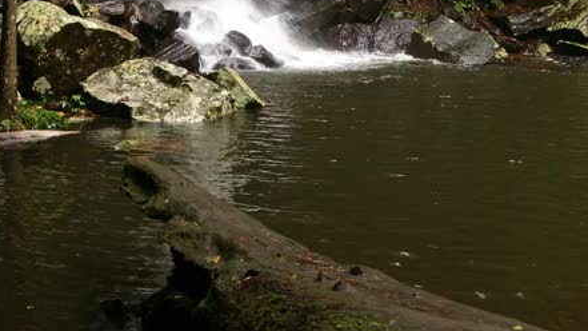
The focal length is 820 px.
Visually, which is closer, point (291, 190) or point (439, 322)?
point (439, 322)

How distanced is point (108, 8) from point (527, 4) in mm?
13921

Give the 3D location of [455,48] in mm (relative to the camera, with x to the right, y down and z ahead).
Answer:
(4164, -3011, 21078)

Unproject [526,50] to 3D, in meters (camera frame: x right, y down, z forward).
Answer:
(6.34, -3.15, 22.33)

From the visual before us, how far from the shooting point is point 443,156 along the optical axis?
9567 mm

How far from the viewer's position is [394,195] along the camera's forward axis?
25.7ft

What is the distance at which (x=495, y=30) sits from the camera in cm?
2365

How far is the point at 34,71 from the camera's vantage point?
493 inches

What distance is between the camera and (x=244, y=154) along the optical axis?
9804 mm

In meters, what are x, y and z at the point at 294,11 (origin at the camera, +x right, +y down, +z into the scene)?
(0.00, -4.39, 23.29)

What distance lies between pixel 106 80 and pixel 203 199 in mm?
8038

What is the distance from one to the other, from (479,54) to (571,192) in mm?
13496

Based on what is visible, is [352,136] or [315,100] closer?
[352,136]

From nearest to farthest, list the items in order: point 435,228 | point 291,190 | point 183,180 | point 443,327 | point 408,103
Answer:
point 443,327, point 183,180, point 435,228, point 291,190, point 408,103

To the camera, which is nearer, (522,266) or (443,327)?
(443,327)

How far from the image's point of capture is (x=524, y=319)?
5.04 m

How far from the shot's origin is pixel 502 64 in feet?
65.8

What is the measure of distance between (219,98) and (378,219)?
620cm

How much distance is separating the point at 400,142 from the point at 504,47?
13137 mm

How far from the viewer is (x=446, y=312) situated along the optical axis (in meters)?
3.78

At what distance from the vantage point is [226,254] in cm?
450

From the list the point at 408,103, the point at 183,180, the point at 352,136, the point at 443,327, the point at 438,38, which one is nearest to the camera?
the point at 443,327

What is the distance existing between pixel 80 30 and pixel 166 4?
9.19 meters
